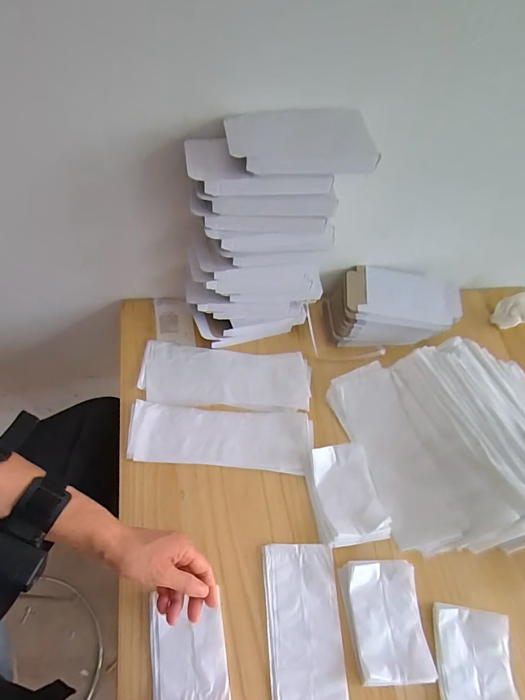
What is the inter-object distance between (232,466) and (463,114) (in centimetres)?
49.1

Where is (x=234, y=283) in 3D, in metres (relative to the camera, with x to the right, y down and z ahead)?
(-0.043, -0.078, 0.544)

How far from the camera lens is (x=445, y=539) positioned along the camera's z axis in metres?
0.447

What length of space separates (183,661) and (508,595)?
15.80 inches

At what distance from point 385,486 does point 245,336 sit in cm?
30.5

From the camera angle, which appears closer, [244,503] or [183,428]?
[244,503]

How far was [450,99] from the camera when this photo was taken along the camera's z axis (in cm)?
49.8

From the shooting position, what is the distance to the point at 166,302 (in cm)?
63.7

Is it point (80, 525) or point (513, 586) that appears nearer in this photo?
point (80, 525)

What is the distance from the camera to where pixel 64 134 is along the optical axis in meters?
0.516

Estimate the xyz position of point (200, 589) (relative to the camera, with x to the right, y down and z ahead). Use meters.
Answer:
(-0.063, 0.246, 0.328)

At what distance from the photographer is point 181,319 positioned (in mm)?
622

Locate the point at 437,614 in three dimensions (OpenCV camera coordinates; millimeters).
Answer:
(205, 312, 396)

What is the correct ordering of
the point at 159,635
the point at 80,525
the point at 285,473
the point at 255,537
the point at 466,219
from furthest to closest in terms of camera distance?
the point at 466,219
the point at 285,473
the point at 255,537
the point at 159,635
the point at 80,525

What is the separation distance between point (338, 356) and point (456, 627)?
403 mm

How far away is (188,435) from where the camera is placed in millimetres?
507

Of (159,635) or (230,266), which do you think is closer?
(159,635)

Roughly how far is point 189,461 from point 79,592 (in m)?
0.585

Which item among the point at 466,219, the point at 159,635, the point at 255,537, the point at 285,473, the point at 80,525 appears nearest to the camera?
the point at 80,525

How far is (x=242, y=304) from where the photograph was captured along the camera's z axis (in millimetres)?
583

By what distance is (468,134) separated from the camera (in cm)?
56.7

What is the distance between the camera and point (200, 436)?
507mm

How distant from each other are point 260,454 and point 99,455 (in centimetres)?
27.9
